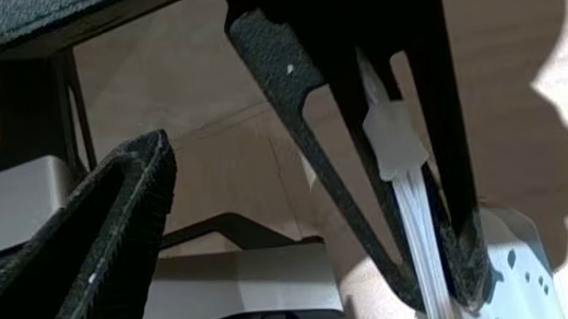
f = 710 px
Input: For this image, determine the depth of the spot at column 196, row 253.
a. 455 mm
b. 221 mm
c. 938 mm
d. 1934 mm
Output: c.
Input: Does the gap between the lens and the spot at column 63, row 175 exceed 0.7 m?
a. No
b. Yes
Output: a.
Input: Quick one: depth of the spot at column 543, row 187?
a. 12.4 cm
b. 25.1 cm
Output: b.
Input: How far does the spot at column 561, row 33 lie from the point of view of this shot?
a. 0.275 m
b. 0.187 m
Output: a.
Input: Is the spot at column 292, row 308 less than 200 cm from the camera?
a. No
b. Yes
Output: b.
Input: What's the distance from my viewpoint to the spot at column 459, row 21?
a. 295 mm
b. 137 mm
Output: a.
